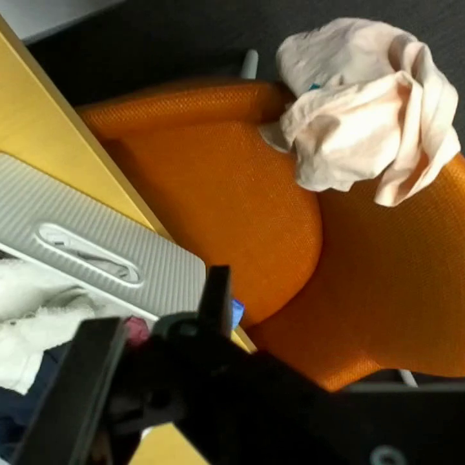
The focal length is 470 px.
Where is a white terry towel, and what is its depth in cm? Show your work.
Position in the image: (368, 120)
Edge pixels: (298, 97), (453, 127)
Apparent span = sqrt((453 - 298)^2 + (127 - 97)^2) = 158 px
Physical span: about 15.7 cm
Depth = focal length * physical span / apparent span = 470 * 15.7 / 158 = 46.7 cm
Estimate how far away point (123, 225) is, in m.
0.536
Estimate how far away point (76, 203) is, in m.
0.511
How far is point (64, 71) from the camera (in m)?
1.234
